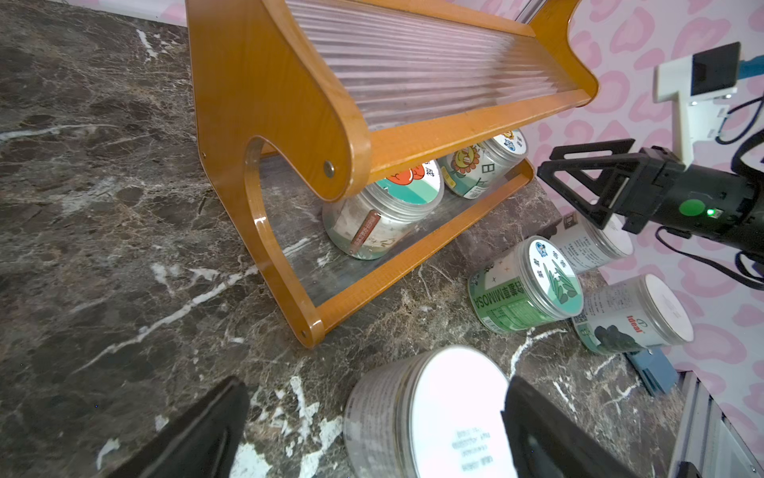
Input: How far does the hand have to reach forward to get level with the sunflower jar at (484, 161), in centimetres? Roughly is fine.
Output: Measured along the approach axis, the fingertips are short of the sunflower jar at (484, 161) by 28 centimetres.
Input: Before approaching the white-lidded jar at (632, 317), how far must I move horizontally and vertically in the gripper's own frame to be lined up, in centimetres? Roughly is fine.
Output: To line the gripper up with the white-lidded jar at (632, 317) in its own frame, it should move 33 centimetres to the right and 15 centimetres down.
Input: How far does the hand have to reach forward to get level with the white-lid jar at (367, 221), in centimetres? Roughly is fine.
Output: Measured along the approach axis, the fingertips are short of the white-lid jar at (367, 221) by 14 centimetres.
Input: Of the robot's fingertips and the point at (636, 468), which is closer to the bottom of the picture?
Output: The point at (636, 468) is closer to the bottom edge than the robot's fingertips.
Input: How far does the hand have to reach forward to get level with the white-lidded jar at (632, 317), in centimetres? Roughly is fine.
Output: Measured along the approach axis, the fingertips are short of the white-lidded jar at (632, 317) by 20 centimetres.
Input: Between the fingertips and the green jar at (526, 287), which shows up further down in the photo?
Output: The fingertips are further down in the photo.
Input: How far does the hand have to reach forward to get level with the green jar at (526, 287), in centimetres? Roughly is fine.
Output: Measured along the approach axis, the fingertips are short of the green jar at (526, 287) by 15 centimetres.
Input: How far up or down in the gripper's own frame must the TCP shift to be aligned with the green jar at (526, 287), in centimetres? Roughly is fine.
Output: For the arm to point straight at the green jar at (526, 287), its up/down shift in the gripper frame is 7 centimetres down.
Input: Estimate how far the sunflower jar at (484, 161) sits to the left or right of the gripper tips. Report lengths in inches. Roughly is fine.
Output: The TCP must translate sideways to align with the sunflower jar at (484, 161), by 6 inches to the right.
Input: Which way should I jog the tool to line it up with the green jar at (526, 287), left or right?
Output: To grasp the green jar at (526, 287), the jaws have to slide right.
